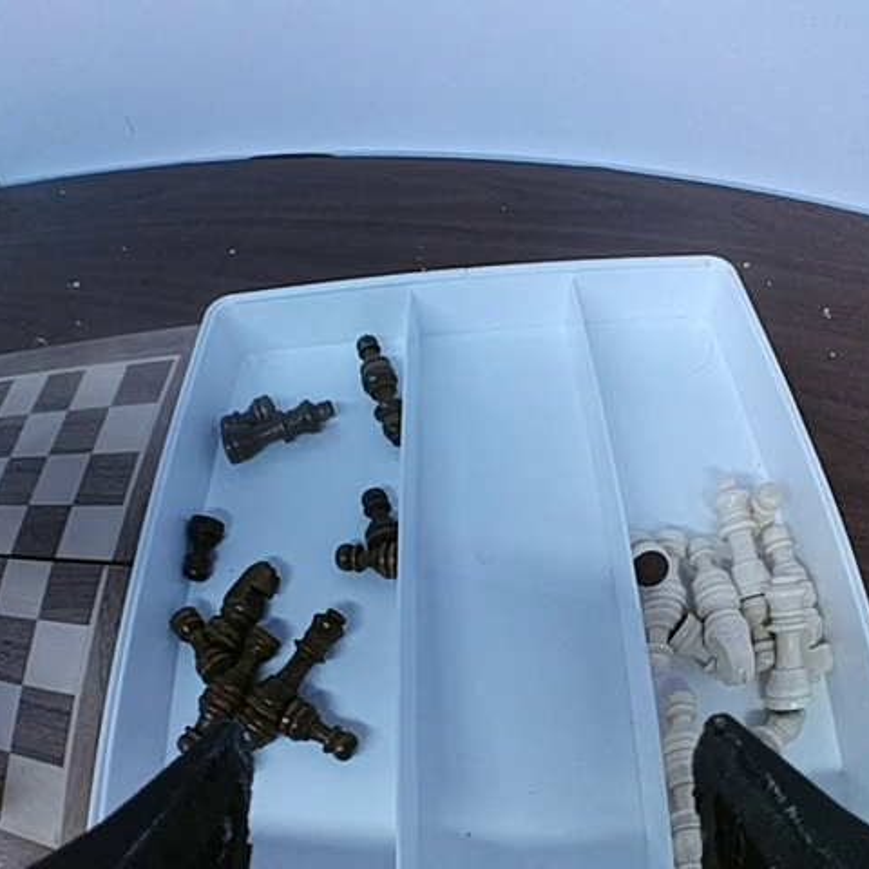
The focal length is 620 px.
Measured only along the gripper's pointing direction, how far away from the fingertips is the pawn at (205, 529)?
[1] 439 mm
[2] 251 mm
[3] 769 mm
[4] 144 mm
[4] 144 mm
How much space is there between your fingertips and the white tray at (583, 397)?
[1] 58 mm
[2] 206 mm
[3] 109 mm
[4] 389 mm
[2] 206 mm
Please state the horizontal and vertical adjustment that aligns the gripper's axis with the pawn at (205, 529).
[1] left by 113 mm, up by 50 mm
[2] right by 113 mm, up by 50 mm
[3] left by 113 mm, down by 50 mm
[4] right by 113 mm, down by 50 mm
[3] left by 113 mm, down by 50 mm
